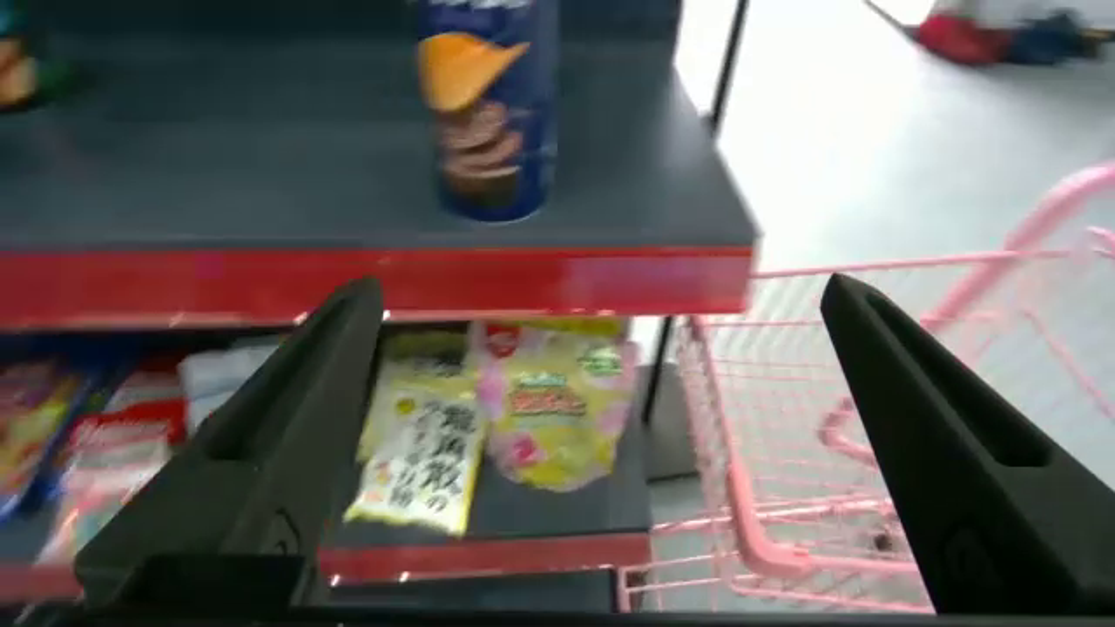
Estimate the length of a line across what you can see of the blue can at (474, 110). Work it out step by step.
Actual size ~ 5.8 cm
Edges: (432, 110), (553, 110)
Size in pixels = 553 - 432 = 121 px
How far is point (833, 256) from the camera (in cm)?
180.0
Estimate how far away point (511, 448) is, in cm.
61.9
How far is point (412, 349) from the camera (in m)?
0.763
